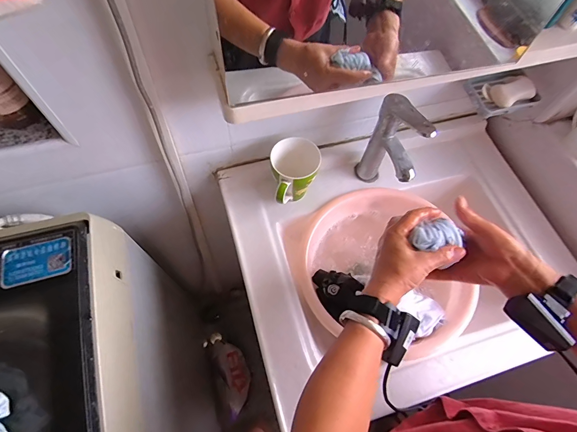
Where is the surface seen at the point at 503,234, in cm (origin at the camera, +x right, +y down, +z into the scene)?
(29.2, 2.5, 45.7)

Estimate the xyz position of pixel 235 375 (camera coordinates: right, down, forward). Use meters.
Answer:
(-0.179, 0.537, 1.132)

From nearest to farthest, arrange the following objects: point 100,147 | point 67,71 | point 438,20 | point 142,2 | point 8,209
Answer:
point 142,2 < point 67,71 < point 100,147 < point 8,209 < point 438,20

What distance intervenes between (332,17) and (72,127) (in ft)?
2.457

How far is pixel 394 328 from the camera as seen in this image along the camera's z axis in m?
0.438

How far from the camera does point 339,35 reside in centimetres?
96.2

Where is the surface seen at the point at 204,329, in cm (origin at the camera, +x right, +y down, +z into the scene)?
(-32.0, 43.3, 127.8)

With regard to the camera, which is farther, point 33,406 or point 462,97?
point 462,97

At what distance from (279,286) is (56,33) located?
18.19 inches

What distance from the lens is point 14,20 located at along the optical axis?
1.152ft

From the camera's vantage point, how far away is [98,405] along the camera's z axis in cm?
39.7

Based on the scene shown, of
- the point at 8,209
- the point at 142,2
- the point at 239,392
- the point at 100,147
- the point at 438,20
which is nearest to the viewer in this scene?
the point at 142,2

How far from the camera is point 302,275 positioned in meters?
0.606

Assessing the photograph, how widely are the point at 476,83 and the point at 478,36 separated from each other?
249 mm

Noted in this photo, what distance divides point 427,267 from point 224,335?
3.444 ft

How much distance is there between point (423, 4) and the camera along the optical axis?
38.05 inches

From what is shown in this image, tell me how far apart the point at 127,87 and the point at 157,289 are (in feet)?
1.425

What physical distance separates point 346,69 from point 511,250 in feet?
1.308

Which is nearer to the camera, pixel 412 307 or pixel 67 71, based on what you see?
pixel 67 71

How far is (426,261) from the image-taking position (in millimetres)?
440

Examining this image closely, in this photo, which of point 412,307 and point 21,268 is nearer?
point 21,268

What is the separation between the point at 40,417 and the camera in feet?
1.329

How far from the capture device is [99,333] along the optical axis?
435 mm
